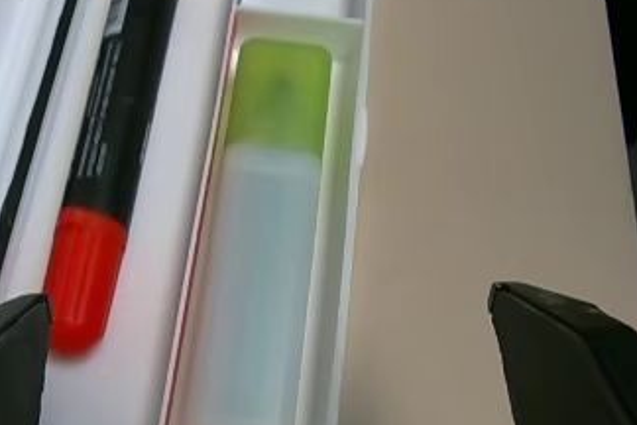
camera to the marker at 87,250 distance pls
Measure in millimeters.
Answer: Roughly 180 millimeters from the viewpoint.
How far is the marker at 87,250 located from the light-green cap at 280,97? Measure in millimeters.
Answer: About 65 millimeters.
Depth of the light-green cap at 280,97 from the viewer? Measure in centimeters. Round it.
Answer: That's 20 centimeters.
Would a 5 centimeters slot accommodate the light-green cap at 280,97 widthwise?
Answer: Yep
